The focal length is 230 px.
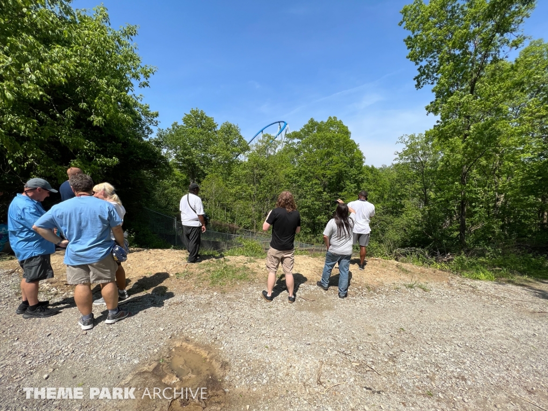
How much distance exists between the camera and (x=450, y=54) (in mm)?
9688

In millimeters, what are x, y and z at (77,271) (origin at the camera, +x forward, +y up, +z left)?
(2689, -785, 2335)

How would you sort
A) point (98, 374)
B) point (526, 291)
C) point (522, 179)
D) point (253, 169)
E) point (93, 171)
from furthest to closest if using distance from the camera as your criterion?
point (253, 169)
point (522, 179)
point (93, 171)
point (526, 291)
point (98, 374)

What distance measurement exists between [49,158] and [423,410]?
30.4 ft

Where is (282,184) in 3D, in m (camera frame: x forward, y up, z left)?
(19.58, 1.78, -0.76)

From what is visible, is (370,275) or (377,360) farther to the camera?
(370,275)

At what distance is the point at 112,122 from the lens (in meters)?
8.15

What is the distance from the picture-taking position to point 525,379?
235 cm

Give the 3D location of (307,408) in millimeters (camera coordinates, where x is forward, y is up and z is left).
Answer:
(1947, -1746, -292)

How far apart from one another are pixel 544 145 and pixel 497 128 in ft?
9.26

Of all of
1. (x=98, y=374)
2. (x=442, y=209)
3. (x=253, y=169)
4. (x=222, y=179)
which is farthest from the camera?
(x=222, y=179)

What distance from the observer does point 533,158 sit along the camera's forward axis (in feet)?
28.7

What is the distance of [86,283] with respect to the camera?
2.76 m

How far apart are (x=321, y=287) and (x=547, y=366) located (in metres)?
2.93

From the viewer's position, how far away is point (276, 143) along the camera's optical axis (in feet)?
84.4

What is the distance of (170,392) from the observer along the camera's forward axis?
206cm

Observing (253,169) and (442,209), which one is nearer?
(442,209)

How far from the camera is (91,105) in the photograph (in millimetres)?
6973

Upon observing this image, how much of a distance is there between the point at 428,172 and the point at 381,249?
5.06m

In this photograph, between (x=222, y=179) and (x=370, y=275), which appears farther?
(x=222, y=179)

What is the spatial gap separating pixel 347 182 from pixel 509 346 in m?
18.2

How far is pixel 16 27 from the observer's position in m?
5.34

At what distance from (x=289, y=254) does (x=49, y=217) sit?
126 inches
